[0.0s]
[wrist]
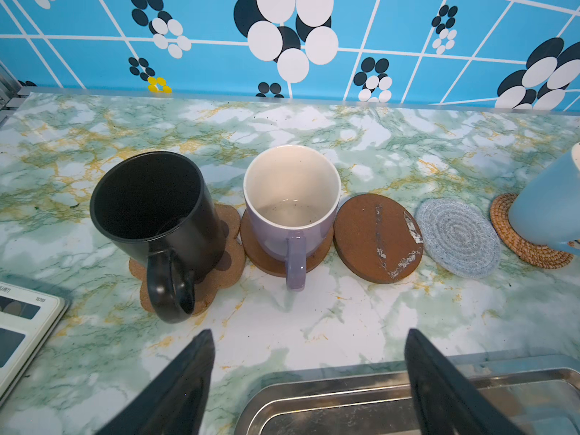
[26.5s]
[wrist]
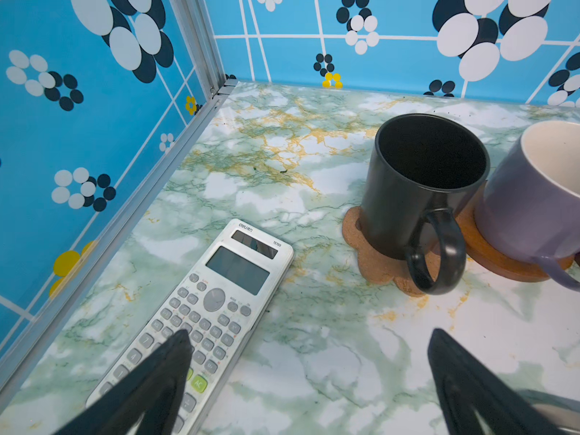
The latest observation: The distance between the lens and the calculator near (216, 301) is 21.9 cm.
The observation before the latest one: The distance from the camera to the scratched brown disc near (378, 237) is 28.7 cm.
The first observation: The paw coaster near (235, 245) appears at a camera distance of 28.5 cm.
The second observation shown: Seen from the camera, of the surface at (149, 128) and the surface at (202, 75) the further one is the surface at (202, 75).
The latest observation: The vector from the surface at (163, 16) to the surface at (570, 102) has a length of 67.4 cm.
